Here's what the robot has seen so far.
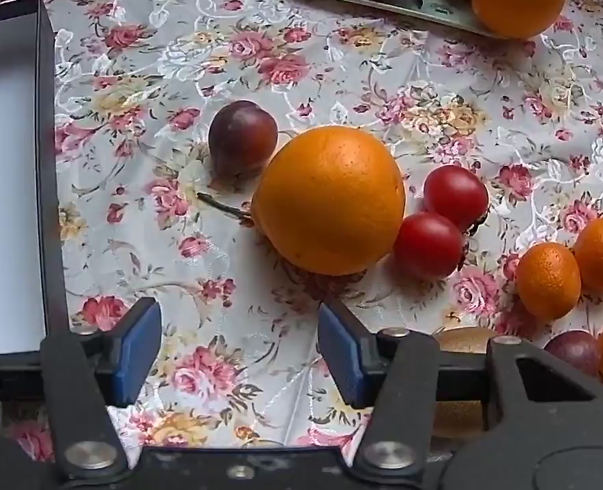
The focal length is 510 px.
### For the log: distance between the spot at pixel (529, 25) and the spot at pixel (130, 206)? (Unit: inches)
10.8in

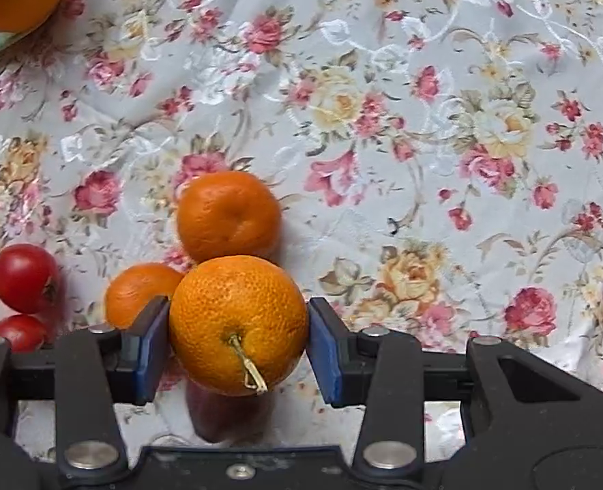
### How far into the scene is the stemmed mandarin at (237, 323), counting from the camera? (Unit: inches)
4.6in

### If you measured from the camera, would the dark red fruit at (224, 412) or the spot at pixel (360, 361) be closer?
the spot at pixel (360, 361)

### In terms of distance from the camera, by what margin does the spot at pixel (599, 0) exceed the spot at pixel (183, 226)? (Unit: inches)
1.2in

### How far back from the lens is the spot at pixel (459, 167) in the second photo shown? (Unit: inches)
8.8in

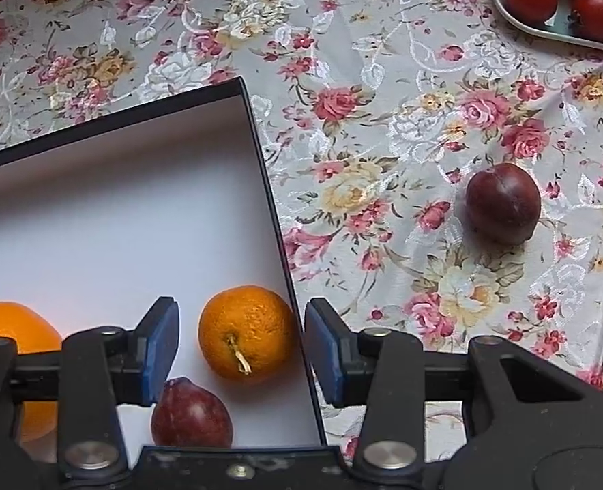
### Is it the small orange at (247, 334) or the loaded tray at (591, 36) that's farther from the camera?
the loaded tray

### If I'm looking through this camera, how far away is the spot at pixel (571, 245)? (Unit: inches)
9.2in

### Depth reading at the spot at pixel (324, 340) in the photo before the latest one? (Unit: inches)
4.4in

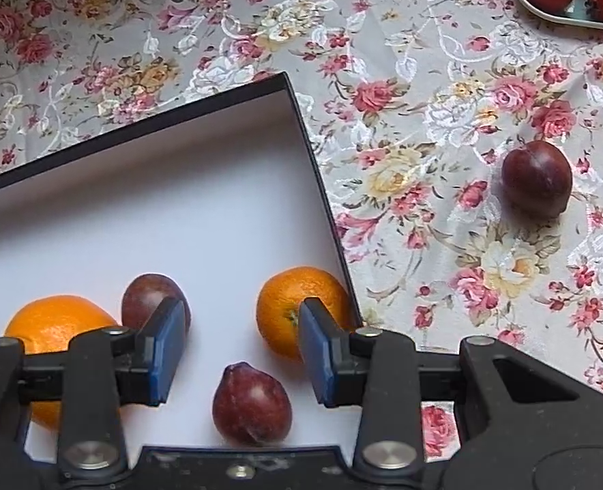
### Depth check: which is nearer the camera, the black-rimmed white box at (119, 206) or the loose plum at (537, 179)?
the loose plum

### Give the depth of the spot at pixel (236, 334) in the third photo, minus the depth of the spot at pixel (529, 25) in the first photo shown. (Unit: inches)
-3.6in

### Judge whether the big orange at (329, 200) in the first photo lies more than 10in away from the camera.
no

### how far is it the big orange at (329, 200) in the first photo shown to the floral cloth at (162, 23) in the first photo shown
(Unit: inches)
7.2in

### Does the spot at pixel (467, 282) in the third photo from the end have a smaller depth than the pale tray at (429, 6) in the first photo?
yes

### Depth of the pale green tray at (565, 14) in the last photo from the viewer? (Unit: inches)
10.7in

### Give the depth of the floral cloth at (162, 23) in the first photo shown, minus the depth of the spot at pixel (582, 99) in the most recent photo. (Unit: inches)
1.6in

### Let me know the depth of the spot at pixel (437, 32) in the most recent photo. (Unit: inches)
11.3in

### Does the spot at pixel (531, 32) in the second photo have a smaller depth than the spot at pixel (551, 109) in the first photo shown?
yes

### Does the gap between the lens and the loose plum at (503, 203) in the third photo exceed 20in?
no

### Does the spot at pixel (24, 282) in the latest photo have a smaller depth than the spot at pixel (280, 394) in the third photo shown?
no

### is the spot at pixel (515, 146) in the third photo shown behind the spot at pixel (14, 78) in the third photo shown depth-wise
no

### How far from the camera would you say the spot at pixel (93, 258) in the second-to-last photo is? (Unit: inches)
9.8in

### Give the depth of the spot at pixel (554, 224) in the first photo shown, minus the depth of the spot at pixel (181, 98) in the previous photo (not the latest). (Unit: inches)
2.1in

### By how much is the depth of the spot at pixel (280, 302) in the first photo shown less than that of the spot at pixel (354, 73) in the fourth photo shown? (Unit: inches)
1.6in

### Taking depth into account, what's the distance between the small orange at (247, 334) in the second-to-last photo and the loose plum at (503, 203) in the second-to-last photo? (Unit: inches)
4.9in

